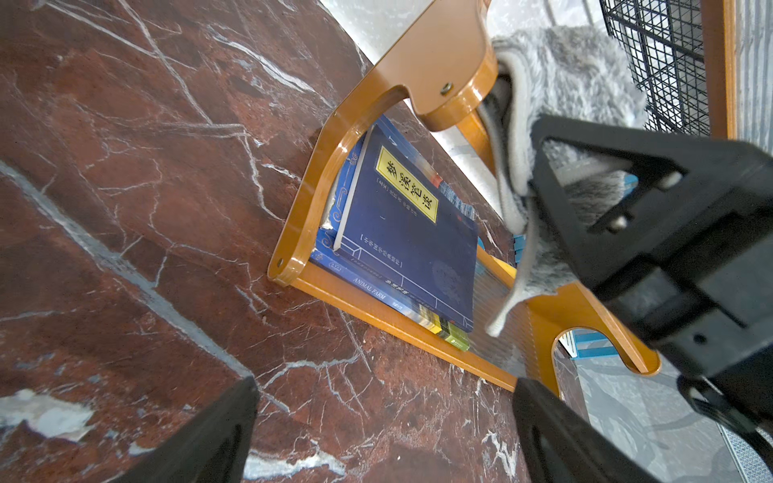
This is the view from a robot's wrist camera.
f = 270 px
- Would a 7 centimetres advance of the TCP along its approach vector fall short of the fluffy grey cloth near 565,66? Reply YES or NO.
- YES
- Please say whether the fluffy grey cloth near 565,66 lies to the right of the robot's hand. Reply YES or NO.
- YES
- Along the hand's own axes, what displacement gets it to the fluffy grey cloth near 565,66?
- right 8.8 centimetres / up 10.0 centimetres / forward 9.1 centimetres
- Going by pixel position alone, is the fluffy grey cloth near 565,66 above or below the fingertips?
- above
